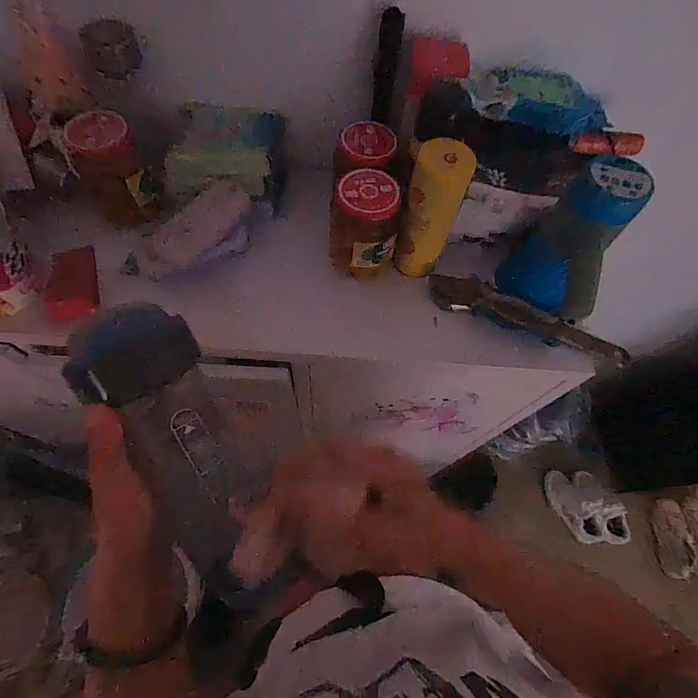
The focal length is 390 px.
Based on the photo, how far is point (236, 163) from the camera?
59.4 centimetres

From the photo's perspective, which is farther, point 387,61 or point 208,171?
point 208,171

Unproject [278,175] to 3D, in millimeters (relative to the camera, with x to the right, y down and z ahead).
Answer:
(-110, -270, 615)

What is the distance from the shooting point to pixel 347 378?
27.86 inches

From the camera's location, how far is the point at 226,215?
60.6cm

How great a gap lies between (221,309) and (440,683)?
1.736 feet

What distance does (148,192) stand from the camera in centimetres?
56.6

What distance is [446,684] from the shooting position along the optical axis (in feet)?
0.788

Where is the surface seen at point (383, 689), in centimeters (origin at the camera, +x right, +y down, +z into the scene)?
(2.3, 22.4, 25.9)

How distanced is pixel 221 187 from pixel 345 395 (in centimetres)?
39.7

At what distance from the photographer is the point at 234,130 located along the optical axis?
58.1 cm

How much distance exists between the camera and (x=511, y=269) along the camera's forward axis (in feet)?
1.893

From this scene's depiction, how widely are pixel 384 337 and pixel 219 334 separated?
0.265 meters

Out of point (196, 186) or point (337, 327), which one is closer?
point (196, 186)

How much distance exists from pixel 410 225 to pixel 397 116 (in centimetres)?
16.9

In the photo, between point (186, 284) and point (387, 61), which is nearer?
point (387, 61)

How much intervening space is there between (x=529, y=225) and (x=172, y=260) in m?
0.511

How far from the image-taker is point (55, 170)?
1.958 ft

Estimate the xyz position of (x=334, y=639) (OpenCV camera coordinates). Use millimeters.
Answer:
(-14, 272, 368)

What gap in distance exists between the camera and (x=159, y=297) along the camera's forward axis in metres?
0.575

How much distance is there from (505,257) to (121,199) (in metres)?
0.556
